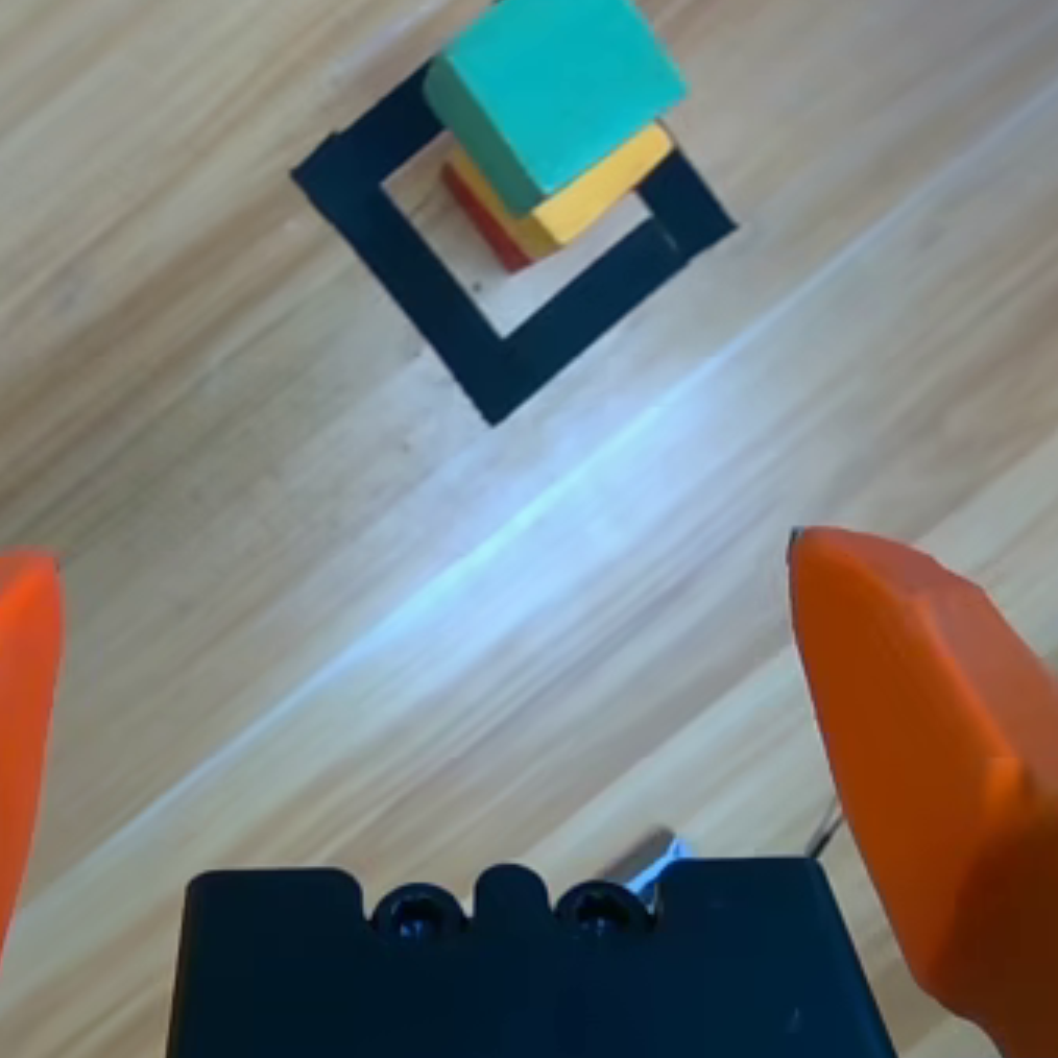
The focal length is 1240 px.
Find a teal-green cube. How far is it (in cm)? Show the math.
Location: (546, 86)
Endpoints: (463, 145), (639, 14)
Size in pixels = √((639 − 463)² + (145 − 14)²) = 219 px
Actual size ≈ 4.8 cm
Distance = focal length × actual size / size in pixels = 1240 × 4.8 / 219 = 27.2 cm
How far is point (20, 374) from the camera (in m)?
0.391
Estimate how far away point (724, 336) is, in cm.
39.7
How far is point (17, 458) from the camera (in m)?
0.394
